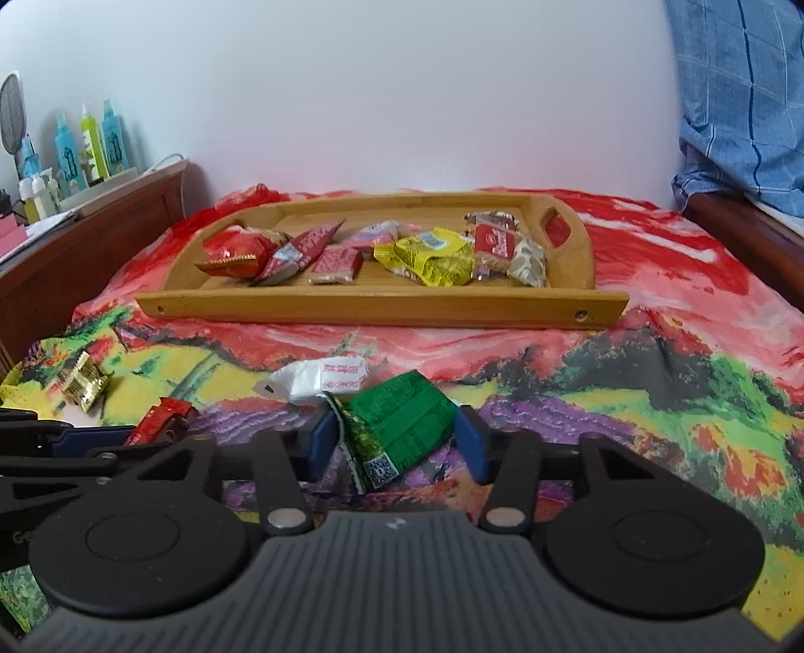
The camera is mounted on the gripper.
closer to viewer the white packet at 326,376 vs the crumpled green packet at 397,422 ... The crumpled green packet.
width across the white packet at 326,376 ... 17 mm.
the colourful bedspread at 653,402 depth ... 165 mm.
